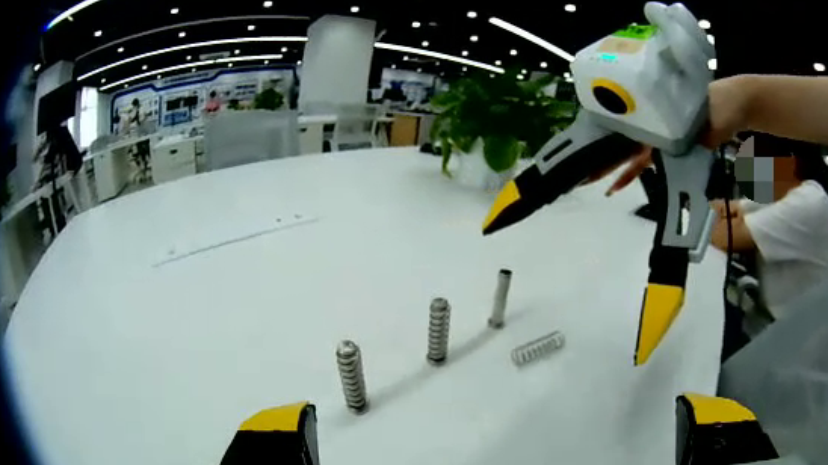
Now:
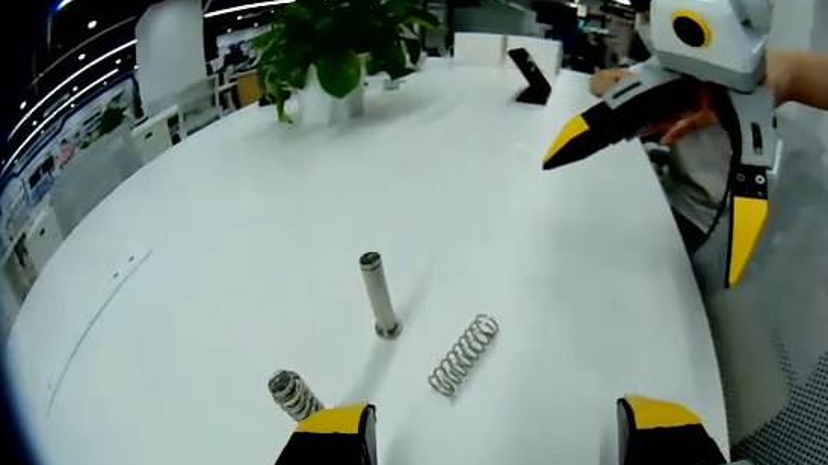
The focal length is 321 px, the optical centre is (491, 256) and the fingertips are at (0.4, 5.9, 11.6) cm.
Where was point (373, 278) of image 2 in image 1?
[504, 285]
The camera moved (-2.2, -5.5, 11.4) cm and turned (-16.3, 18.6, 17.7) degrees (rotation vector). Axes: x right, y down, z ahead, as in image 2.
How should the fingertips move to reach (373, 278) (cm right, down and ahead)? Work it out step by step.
Same point in image 1: (504, 285)
Lens distortion: small
Without the rotation = (504, 285) rotated by (16.3, -18.6, -17.7) degrees = (392, 204)
Shift in y = 204 - 278 = -74 px
Pixels from centre = 204 - 256 = -52 px
Depth = (focal length · move down - pixels from centre · move ahead) / shift = (321 · (-5.5) - (-52) · 11.4) / (-74) = (-1765.5 - (-592.8)) / (-74) = -1172.7 / (-74) = 15.8 cm
Right of the camera ≈ -6.1 cm
Down from the camera ≈ 1.2 cm
From the fingertips = (right, down, depth) - fingertips = (-6.1, 1.2, 15.8) - (0.4, 5.9, 11.6) = (-6.5, -4.7, 4.2) cm
Would closing now pinch that exact spot? no
